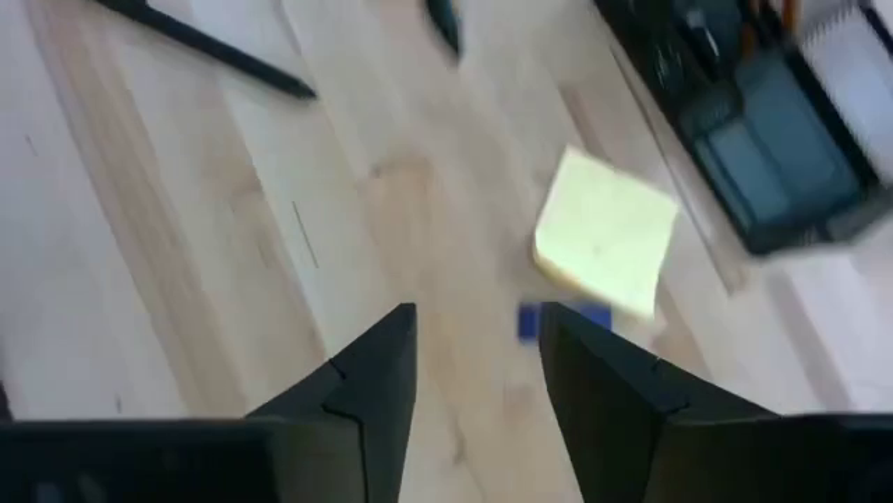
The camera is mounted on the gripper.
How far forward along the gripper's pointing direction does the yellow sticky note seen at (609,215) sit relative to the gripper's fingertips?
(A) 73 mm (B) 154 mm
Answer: (B) 154 mm
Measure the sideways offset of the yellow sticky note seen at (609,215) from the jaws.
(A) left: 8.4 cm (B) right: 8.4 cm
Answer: (B) right: 8.4 cm
